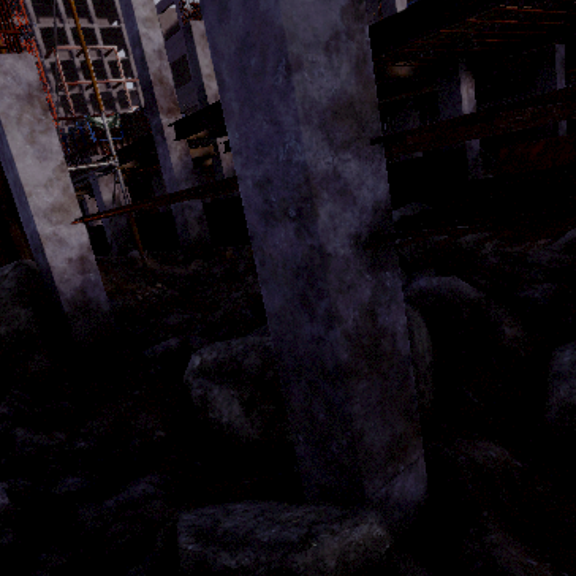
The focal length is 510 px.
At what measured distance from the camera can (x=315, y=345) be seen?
9.68 ft

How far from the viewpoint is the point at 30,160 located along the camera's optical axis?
6.37 metres

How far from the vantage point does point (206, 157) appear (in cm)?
2117

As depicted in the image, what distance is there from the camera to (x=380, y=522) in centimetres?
269

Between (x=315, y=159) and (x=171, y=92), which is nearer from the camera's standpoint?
(x=315, y=159)

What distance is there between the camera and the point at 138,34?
497 inches

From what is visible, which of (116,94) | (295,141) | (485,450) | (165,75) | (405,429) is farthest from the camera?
(116,94)

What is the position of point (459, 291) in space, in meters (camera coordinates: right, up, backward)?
(2.12, -0.08, -6.38)

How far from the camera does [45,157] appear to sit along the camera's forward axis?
6.48m

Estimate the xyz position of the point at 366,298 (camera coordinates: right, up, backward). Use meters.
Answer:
(0.45, -0.07, -2.93)

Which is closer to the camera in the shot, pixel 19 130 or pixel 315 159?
pixel 315 159

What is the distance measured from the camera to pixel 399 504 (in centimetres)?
321

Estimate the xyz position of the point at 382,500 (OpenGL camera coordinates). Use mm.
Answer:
(596, -1350, -3091)

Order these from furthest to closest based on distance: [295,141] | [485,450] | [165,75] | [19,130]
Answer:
[165,75] > [19,130] > [485,450] > [295,141]

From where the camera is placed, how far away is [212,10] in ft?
9.30

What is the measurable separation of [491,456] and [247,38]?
3.56 metres

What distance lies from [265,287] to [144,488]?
191 centimetres

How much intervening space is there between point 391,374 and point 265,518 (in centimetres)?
115

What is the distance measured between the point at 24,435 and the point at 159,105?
1014 cm

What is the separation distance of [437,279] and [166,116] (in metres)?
9.04

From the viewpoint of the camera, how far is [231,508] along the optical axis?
300 centimetres

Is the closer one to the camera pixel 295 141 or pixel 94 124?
pixel 295 141

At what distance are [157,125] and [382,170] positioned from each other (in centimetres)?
1135
